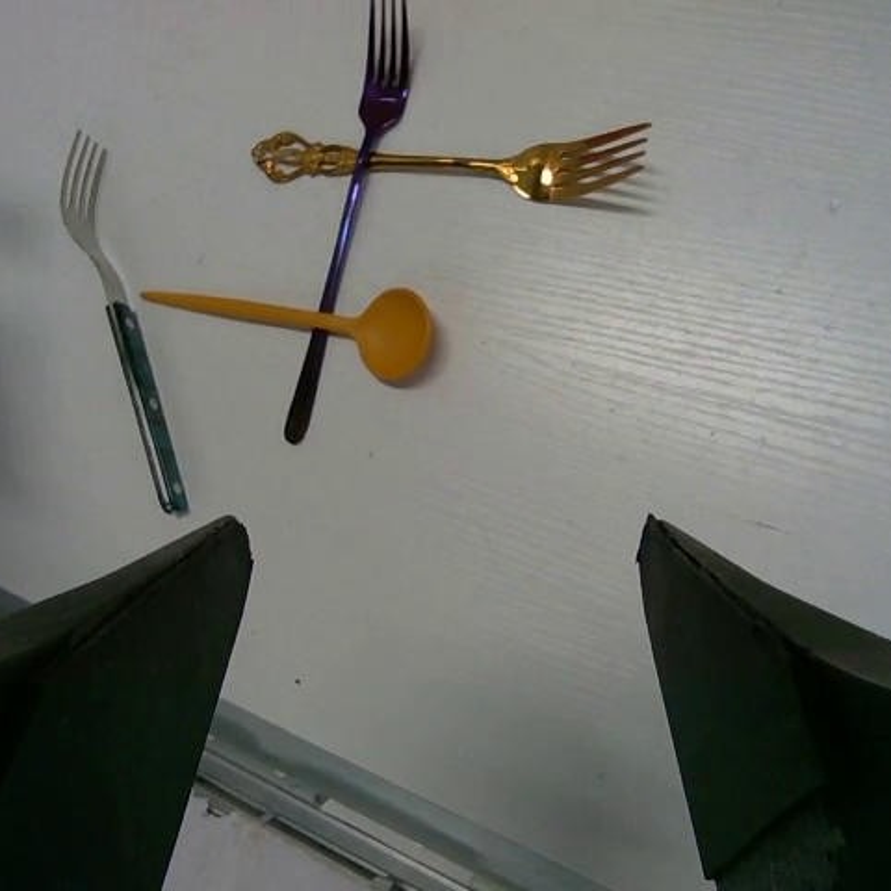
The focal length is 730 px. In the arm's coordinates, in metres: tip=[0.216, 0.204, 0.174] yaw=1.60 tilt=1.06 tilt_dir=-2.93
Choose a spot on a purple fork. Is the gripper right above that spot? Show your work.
Purple fork: at (388, 60)
Where the gripper would land: (583, 551)
Error right in the image ≈ -0.087 m
Error up in the image ≈ 0.235 m
Image right, in the arm's axes = (cos(yaw), sin(yaw)) = (cos(1.60), sin(1.60)) = (-0.029, 1.000)
Image up, in the arm's axes = (-sin(yaw), cos(yaw)) = (-1.000, -0.029)
Move = error right · image right + error up · image up = -0.087 · (-0.029, 1.000) + 0.235 · (-1.000, -0.029) = (-0.232, -0.094) m
Target = tip + move = (0.216, 0.204) + (-0.232, -0.094) = (-0.016, 0.110) m
Distance to move = √((-0.232)² + (-0.094)²) = 0.250 m
Lined up (within 0.02 m)? 0.250 ≥ 0.02, so no
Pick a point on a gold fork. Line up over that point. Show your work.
Gold fork: at (550, 171)
Where the gripper would land: (583, 551)
Error right in the image ≈ -0.010 m
Error up in the image ≈ 0.165 m
Image right, in the arm's axes = (cos(yaw), sin(yaw)) = (cos(1.60), sin(1.60)) = (-0.029, 1.000)
Image up, in the arm's axes = (-sin(yaw), cos(yaw)) = (-1.000, -0.029)
Move = error right · image right + error up · image up = -0.010 · (-0.029, 1.000) + 0.165 · (-1.000, -0.029) = (-0.165, -0.015) m
Target = tip + move = (0.216, 0.204) + (-0.165, -0.015) = (0.051, 0.189) m
Distance to move = √((-0.165)² + (-0.015)²) = 0.166 m
Lined up to begin with (within 0.02 m)? 0.166 ≥ 0.02, so no
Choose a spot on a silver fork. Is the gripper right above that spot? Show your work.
Silver fork: at (88, 156)
Where the gripper would land: (583, 551)
Error right in the image ≈ -0.275 m
Error up in the image ≈ 0.221 m
Image right, in the arm's axes = (cos(yaw), sin(yaw)) = (cos(1.60), sin(1.60)) = (-0.029, 1.000)
Image up, in the arm's axes = (-sin(yaw), cos(yaw)) = (-1.000, -0.029)
Move = error right · image right + error up · image up = -0.275 · (-0.029, 1.000) + 0.221 · (-1.000, -0.029) = (-0.213, -0.281) m
Target = tip + move = (0.216, 0.204) + (-0.213, -0.281) = (0.003, -0.077) m
Distance to move = √((-0.213)² + (-0.281)²) = 0.353 m
Lined up (within 0.02 m)? 0.353 ≥ 0.02, so no
